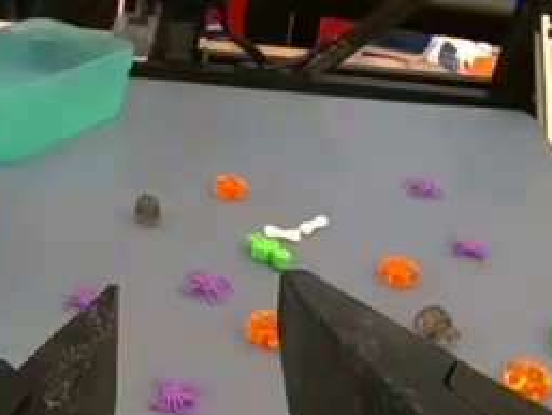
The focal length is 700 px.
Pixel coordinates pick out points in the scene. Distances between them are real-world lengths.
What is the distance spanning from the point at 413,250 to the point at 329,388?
1.460 feet

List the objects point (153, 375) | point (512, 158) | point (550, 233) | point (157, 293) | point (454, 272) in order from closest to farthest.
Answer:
point (153, 375), point (157, 293), point (454, 272), point (550, 233), point (512, 158)

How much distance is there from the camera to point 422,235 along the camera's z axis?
0.544 m

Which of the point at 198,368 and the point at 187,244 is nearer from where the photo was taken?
the point at 198,368

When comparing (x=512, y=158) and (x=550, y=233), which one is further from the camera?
(x=512, y=158)

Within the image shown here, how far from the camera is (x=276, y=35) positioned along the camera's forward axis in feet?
3.687

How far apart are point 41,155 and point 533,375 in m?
0.375

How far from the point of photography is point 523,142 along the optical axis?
0.747m

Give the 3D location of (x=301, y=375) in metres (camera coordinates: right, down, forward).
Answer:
(0.003, 0.022, 0.095)

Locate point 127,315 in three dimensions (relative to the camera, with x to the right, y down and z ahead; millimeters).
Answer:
(-87, 63, 399)

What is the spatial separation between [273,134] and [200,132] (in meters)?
0.069

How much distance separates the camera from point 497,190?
64.0 cm

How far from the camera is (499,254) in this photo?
0.543 m

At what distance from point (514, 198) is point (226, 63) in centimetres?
33.2

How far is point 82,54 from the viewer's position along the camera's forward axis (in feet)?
2.182

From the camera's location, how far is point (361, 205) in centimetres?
56.9

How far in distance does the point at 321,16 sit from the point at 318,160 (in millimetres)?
537

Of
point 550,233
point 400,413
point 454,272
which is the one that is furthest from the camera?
point 550,233

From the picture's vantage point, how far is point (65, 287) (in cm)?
40.8

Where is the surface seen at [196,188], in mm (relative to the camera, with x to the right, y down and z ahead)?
(-64, -15, 546)

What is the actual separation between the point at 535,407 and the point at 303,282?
0.037 meters

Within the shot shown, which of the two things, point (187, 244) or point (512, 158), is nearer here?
point (187, 244)

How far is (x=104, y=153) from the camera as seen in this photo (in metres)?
0.570
